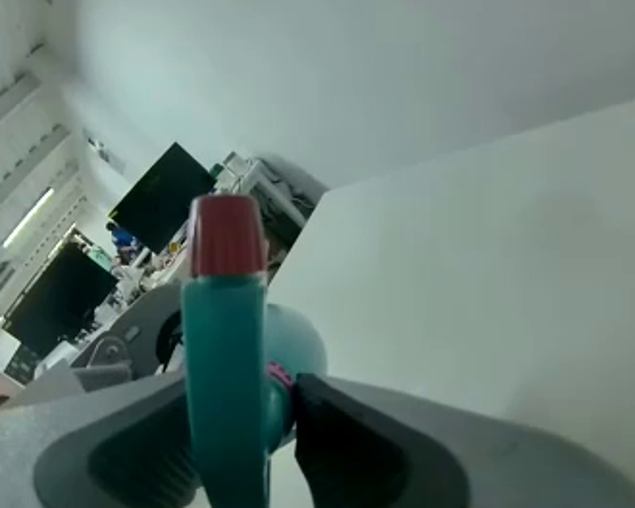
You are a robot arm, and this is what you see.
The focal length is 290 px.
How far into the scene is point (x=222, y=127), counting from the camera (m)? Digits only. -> 1.65
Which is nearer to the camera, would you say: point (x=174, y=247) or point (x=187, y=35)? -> point (x=187, y=35)
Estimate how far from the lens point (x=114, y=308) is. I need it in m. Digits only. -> 1.23
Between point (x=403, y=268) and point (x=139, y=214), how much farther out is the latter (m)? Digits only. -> 0.95
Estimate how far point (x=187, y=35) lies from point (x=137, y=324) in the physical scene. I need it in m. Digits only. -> 1.58
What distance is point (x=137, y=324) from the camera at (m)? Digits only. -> 0.15
